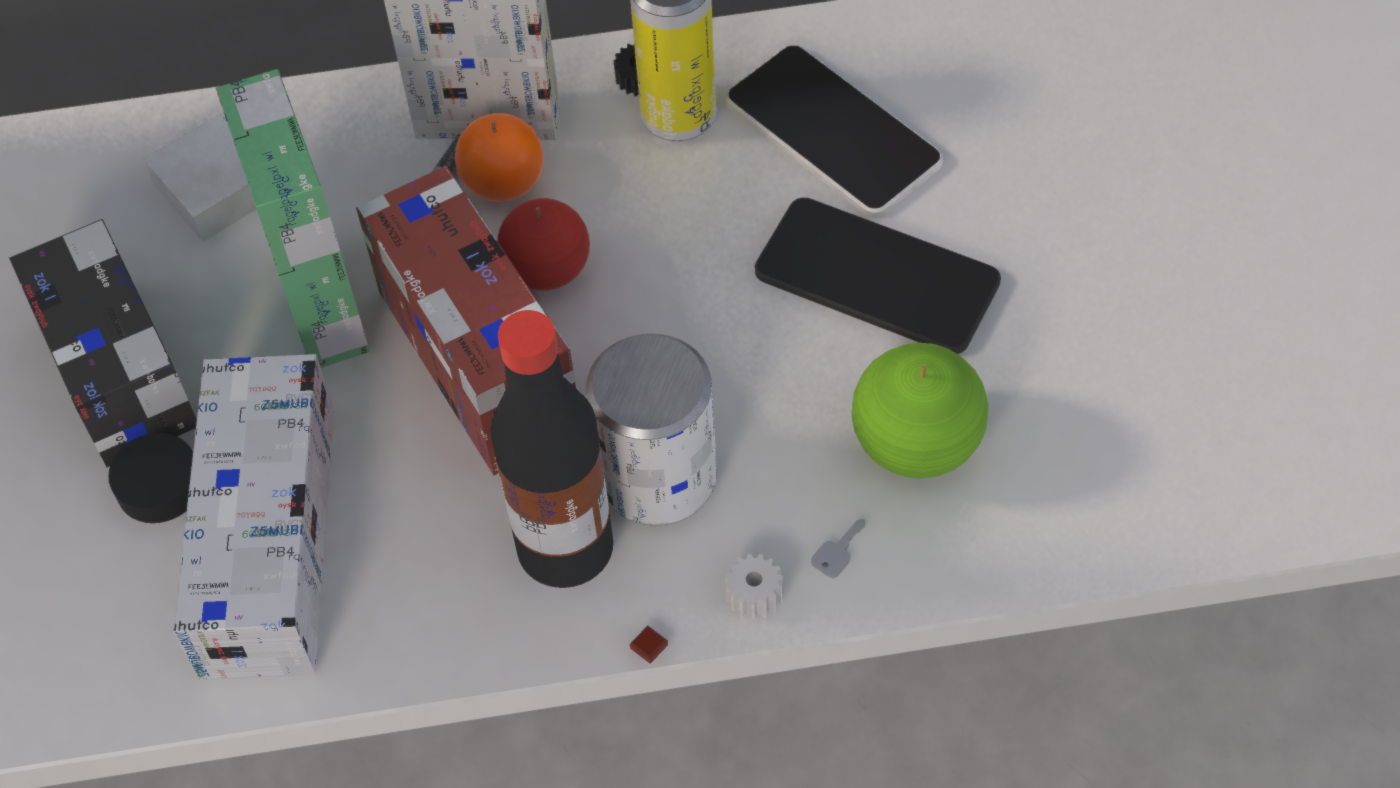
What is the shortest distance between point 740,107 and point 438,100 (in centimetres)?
20.9

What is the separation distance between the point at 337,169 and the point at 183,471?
0.867 ft

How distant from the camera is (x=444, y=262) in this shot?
1.330 m

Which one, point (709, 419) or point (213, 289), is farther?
point (213, 289)

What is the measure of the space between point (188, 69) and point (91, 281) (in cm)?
52.3

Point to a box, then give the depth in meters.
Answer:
[256, 518], 1.269 meters

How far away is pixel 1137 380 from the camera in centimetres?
137.7

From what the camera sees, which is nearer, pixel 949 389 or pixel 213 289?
pixel 949 389

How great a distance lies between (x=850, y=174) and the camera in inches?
57.68

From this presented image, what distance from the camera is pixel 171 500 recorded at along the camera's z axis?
133.1cm

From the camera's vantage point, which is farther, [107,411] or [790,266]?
[790,266]

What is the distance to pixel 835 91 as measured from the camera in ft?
4.939

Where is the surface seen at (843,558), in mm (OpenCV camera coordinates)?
(88, 100, 1310)

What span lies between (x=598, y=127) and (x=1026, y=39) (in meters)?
0.313

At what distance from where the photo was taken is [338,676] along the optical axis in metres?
1.283

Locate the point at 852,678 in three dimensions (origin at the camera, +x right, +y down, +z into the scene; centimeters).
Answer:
(14.4, 26.8, 202.5)

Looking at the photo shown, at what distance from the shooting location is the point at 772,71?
4.979ft

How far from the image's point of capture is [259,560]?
1254 mm
